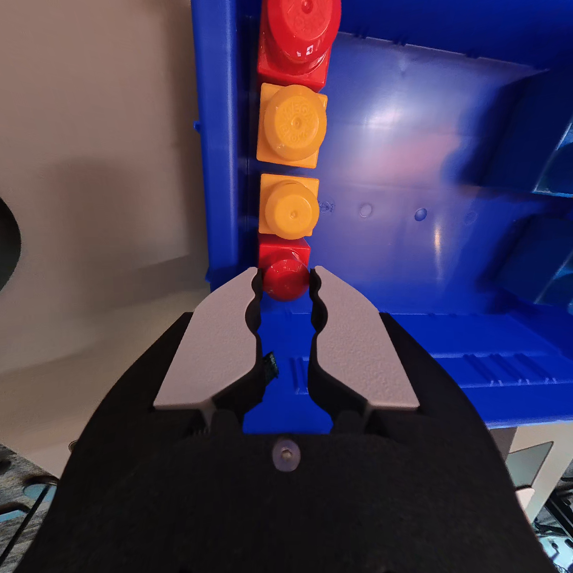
Where along the depth axis is the spot at pixel (372,114), counting from the camera?
Options: 0.061 m | 0.233 m | 0.095 m | 0.149 m

0.149 m

Can you measure the spot at pixel (479,219) to the spot at pixel (240,37)?
Options: 0.349 m | 0.115 m | 0.201 m

0.201 m

Give me the direct distance from the spot at pixel (399,67) to the spot at pixel (392,417).
Options: 0.109 m | 0.509 m | 0.182 m | 0.305 m

0.182 m

Which is closer to where the photo was taken from, the spot at pixel (399,67) or the spot at pixel (392,417)?
Options: the spot at pixel (399,67) | the spot at pixel (392,417)

the spot at pixel (392,417)

does the spot at pixel (479,219) sit further than 0.5 m away from the lens
Options: Yes | No

No

What's the as-the-crow-flies distance from the spot at pixel (76,64) to the spot at pixel (372,114)?
Options: 0.252 m | 0.165 m | 0.588 m | 0.385 m

0.165 m

Is the gap between the camera and the spot at pixel (240,37) smaller than 0.083 m?
Options: Yes | No

No

How far does the spot at pixel (76,64) lie from the point of view of this shot?
Options: 0.126 m | 0.244 m

0.126 m

